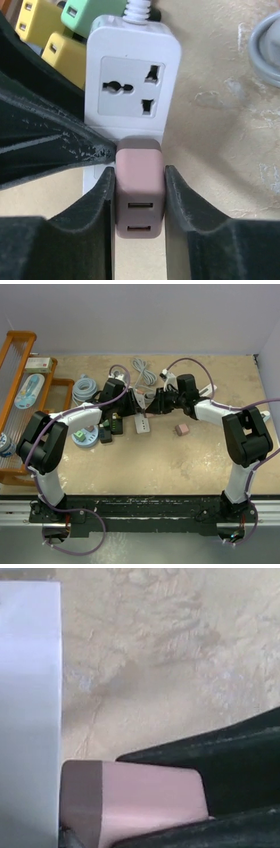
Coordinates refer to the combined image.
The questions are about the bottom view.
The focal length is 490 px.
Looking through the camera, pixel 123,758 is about 16.6 centimetres away.
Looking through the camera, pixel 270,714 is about 16.6 centimetres away.
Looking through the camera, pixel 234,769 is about 16.9 centimetres away.
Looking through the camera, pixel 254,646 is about 35.1 centimetres away.
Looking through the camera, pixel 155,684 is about 28.4 centimetres away.
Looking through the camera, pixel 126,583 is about 26.2 centimetres away.
